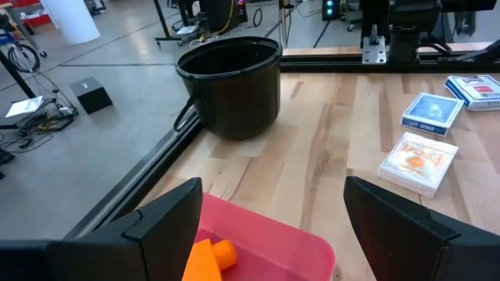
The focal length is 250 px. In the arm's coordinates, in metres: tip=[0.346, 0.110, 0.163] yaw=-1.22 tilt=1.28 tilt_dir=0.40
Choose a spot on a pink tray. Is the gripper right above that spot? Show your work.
Pink tray: pixel (283, 254)
Going straight down, the gripper lands: below the picture
Offset right in the picture: about -0.005 m
Offset up in the picture: about 0.058 m
Picture right, in the arm's axes = (cos(yaw), sin(yaw)) = (cos(-1.22), sin(-1.22)) = (0.344, -0.939)
Picture up, in the arm's axes = (-sin(yaw), cos(yaw)) = (0.939, 0.344)
Move = offset right * picture right + offset up * picture up = -0.005 * (0.344, -0.939) + 0.058 * (0.939, 0.344) = (0.053, 0.025) m
New position = tip + move = (0.346, 0.110) + (0.053, 0.025) = (0.399, 0.135) m
Distance to move = sqrt(0.053^2 + 0.025^2) = 0.059 m
Lined up (within 0.02 m)? 0.059 >= 0.02, so no
